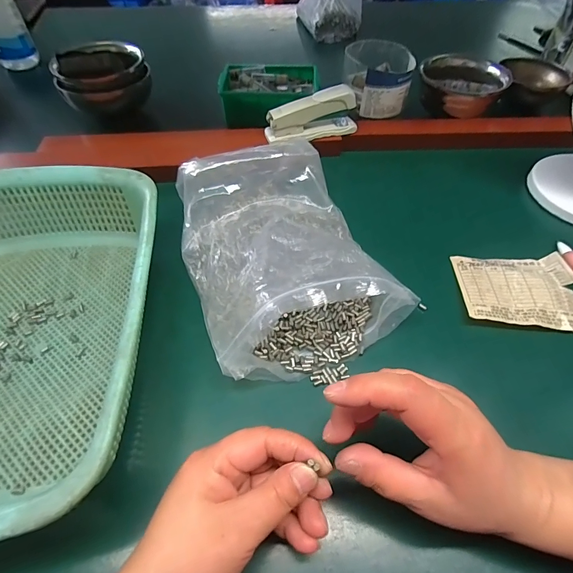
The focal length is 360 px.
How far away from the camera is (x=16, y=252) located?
1.225 ft

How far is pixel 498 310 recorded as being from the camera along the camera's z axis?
0.339 m

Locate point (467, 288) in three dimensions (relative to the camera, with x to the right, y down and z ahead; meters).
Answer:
(0.177, 0.002, 0.356)

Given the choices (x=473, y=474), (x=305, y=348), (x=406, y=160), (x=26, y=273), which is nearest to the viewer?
(x=473, y=474)

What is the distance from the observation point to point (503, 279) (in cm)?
36.4

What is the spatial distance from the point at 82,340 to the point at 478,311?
14.18 inches

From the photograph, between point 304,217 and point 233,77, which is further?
point 233,77

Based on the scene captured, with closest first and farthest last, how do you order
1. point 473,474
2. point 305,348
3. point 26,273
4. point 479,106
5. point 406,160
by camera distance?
point 473,474 → point 305,348 → point 26,273 → point 479,106 → point 406,160

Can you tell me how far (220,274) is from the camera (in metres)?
0.353

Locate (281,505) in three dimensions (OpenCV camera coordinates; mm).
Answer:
(-3, 117, 194)

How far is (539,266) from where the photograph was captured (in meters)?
0.379

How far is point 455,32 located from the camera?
1.394 metres

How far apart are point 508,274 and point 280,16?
31.88 inches

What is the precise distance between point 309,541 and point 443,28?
1783 millimetres

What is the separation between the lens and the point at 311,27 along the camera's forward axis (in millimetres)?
750

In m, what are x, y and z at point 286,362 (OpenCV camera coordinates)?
(0.000, 0.065, 0.313)

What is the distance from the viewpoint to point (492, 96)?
0.503m

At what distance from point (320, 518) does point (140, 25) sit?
35.67 inches

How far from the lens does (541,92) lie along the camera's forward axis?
55.1 cm

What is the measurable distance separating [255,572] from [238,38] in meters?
0.901

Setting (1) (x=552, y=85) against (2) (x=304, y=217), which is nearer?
(2) (x=304, y=217)

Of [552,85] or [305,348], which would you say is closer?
[305,348]

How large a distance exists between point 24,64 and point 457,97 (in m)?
0.753
